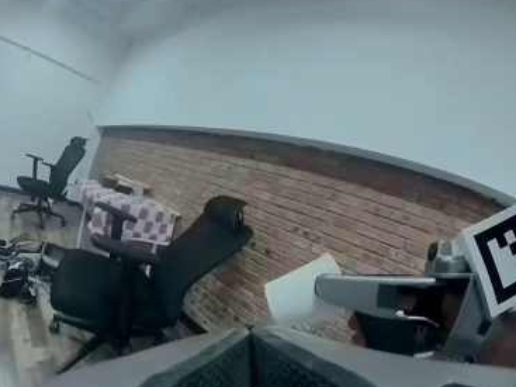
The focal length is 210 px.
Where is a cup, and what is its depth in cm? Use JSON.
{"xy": [293, 300], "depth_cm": 20.1}
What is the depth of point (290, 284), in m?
0.21
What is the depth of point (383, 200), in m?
0.92
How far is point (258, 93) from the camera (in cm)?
121.2
